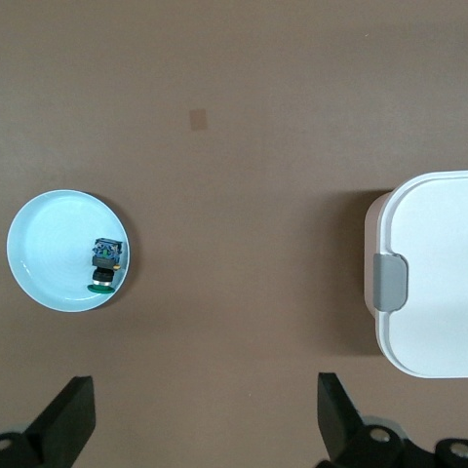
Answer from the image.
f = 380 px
**Question:** How far ahead of your fingertips is the box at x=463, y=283, counting only the way the gripper faces?
**Answer:** around 10.0 inches

**Question:** In image terms, is the box left of the end effector? Yes or no?
**Answer:** no

